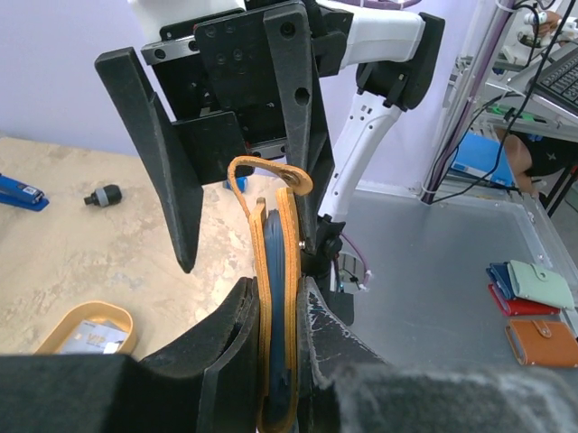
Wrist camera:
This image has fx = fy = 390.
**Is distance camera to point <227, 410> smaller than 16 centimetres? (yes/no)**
yes

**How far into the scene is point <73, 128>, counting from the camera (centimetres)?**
The depth is 91.7 centimetres.

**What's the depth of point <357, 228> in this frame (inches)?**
It's about 31.9 inches away.

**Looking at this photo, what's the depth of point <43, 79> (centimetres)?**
The depth is 84.9 centimetres.

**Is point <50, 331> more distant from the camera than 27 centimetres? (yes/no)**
yes

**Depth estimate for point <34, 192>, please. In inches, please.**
29.6 inches, roughly.

